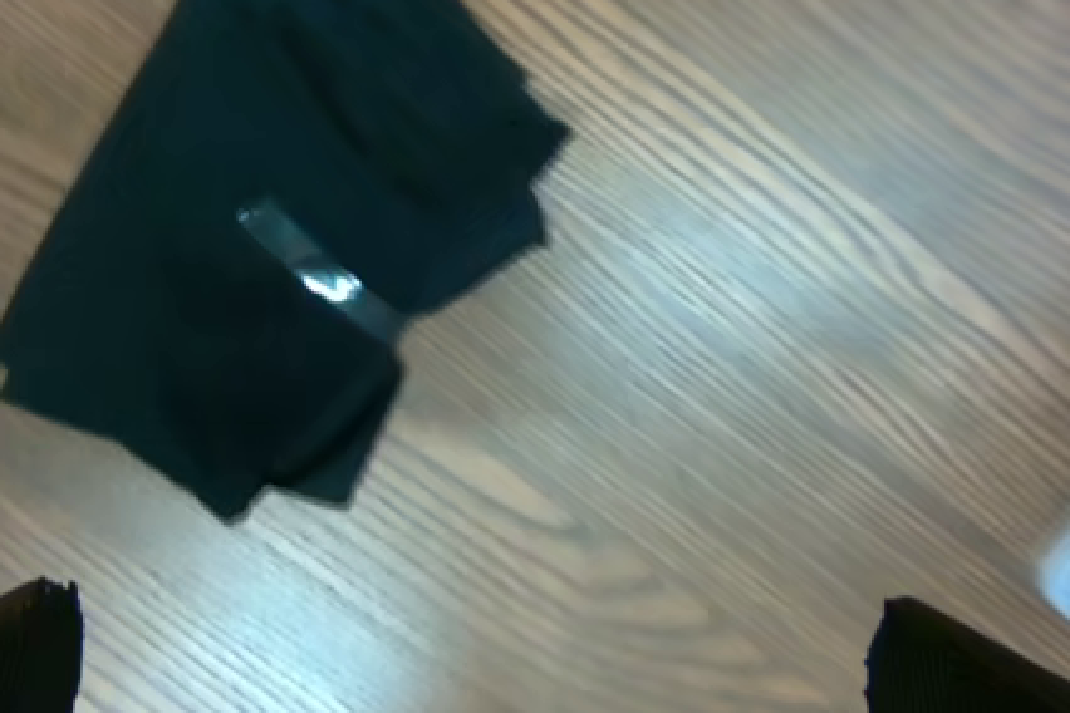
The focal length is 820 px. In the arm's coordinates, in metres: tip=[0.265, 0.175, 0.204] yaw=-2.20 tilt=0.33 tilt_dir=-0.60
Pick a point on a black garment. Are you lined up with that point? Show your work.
Black garment: pixel (330, 101)
Going straight down, the gripper lands at: (474, 357)
Offset right in the image ≈ -0.050 m
Offset up in the image ≈ 0.090 m
Image right, in the arm's axes = (cos(yaw), sin(yaw)) = (cos(-2.20), sin(-2.20)) = (-0.589, -0.808)
Image up, in the arm's axes = (-sin(yaw), cos(yaw)) = (0.808, -0.589)
Move = offset right * image right + offset up * image up = -0.050 * (-0.589, -0.808) + 0.090 * (0.808, -0.589) = (0.102, -0.013) m
New position = tip + move = (0.265, 0.175) + (0.102, -0.013) = (0.367, 0.162) m
Distance to move = sqrt(0.102^2 + (-0.013)^2) = 0.103 m
Lined up (within 0.02 m)? 0.103 >= 0.02, so no
